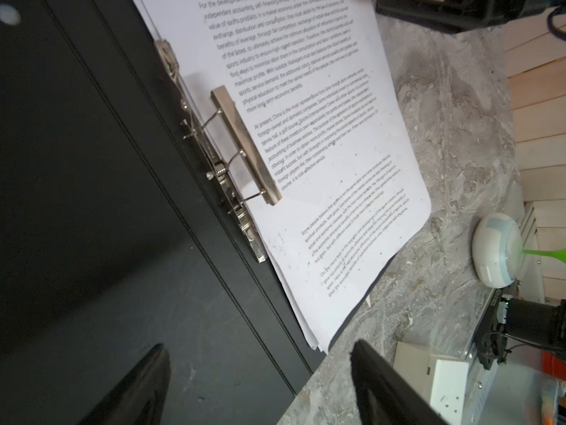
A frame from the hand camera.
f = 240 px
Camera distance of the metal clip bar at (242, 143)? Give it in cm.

13.5 cm.

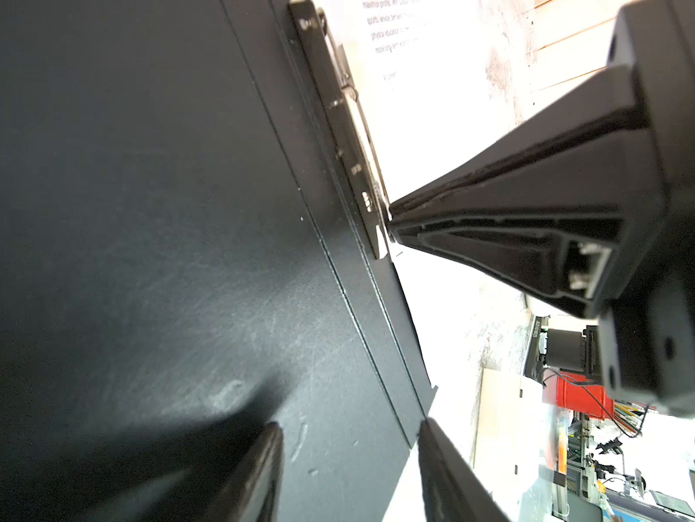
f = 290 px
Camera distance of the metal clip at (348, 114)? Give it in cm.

11.3 cm.

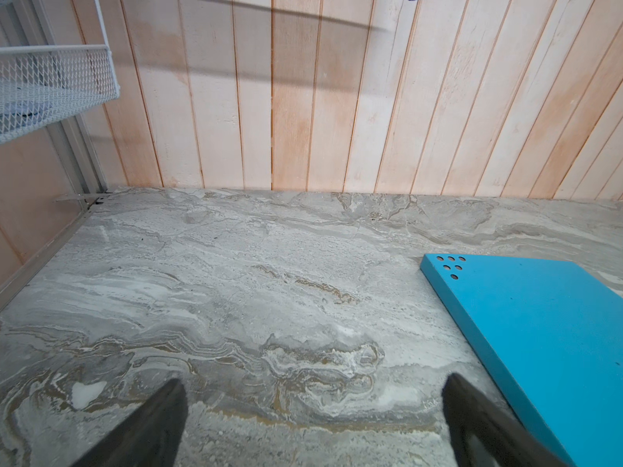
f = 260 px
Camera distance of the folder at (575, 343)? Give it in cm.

23.6 cm.

